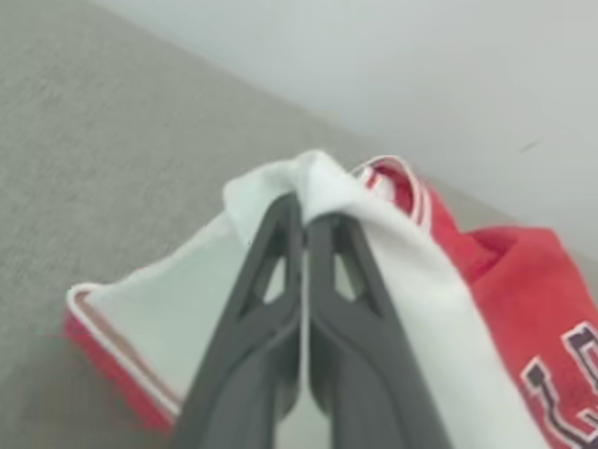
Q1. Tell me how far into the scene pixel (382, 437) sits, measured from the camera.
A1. Around 2.7 inches.

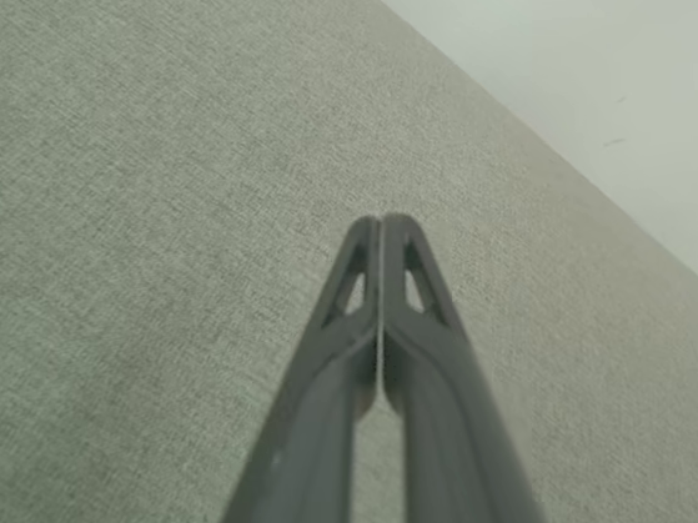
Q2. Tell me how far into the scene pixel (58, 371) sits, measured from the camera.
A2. Around 6.0 inches.

